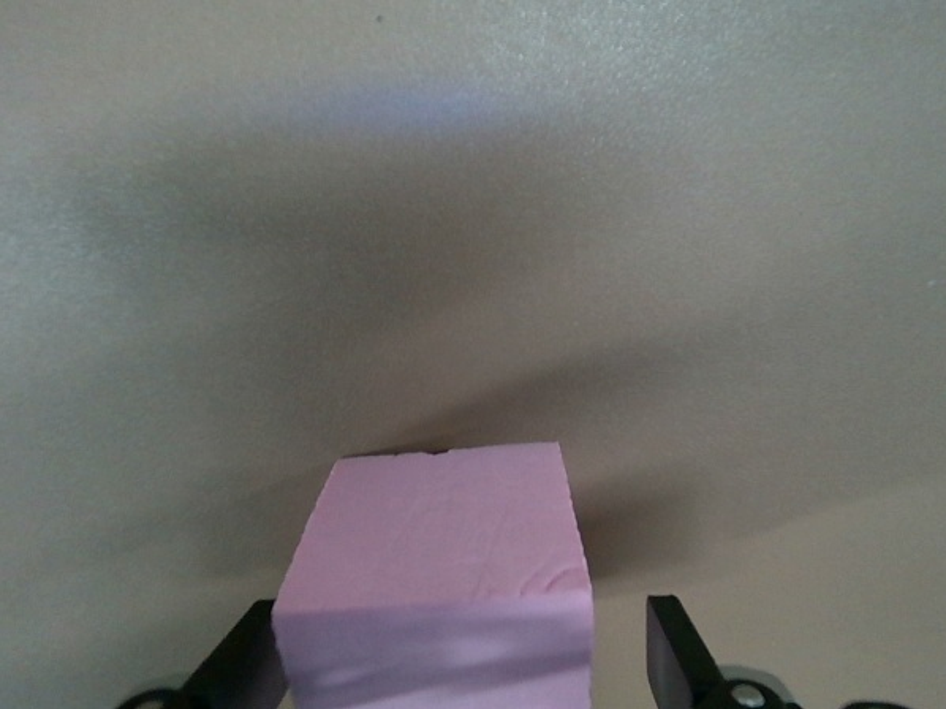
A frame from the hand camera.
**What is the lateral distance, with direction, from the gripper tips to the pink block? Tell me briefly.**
0.4 centimetres to the left or so.

